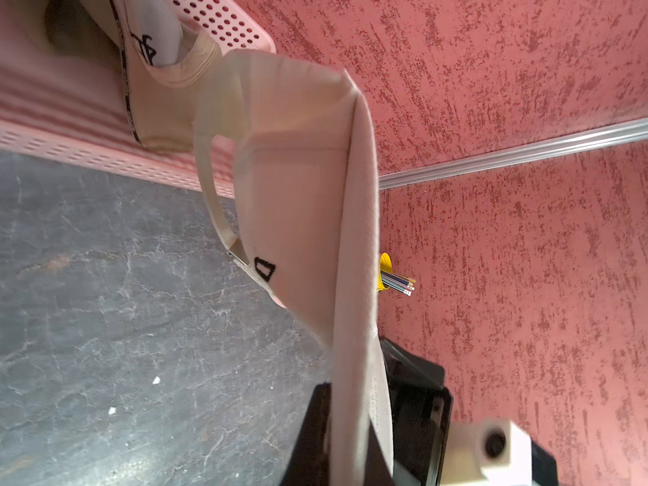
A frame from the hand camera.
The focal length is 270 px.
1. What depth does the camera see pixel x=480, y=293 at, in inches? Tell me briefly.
From the viewpoint of this photo, pixel x=480, y=293 is 28.8 inches away.
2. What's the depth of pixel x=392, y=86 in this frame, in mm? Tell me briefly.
The z-distance from the camera to pixel x=392, y=86 is 545 millimetres.
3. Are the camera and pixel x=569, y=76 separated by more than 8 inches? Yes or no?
yes
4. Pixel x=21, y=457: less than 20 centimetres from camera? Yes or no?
no
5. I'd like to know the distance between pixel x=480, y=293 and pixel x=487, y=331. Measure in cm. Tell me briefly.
The vector from pixel x=480, y=293 to pixel x=487, y=331 has a length of 9.2 centimetres.
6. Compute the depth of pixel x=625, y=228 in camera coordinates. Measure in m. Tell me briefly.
Seen from the camera, pixel x=625, y=228 lies at a depth of 0.597 metres.
